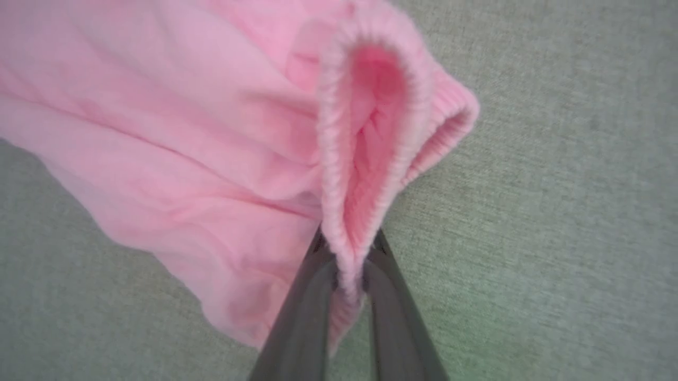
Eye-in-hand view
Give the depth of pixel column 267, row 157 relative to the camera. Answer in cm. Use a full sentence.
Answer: The depth of pixel column 267, row 157 is 10.1cm.
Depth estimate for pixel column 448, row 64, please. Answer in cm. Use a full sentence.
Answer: By my estimate, pixel column 448, row 64 is 9.9cm from the camera.
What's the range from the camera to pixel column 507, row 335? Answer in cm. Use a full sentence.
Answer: From the viewpoint of this photo, pixel column 507, row 335 is 8.7cm away.
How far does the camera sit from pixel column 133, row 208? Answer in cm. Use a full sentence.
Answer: Pixel column 133, row 208 appears at a camera distance of 10.4cm.
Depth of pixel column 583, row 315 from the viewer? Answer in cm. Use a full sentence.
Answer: Pixel column 583, row 315 is at a depth of 8.5cm.
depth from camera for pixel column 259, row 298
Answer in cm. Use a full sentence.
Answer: The camera's distance to pixel column 259, row 298 comes out to 9.8cm.
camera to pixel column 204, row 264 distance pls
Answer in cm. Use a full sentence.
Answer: The camera depth at pixel column 204, row 264 is 10.1cm.
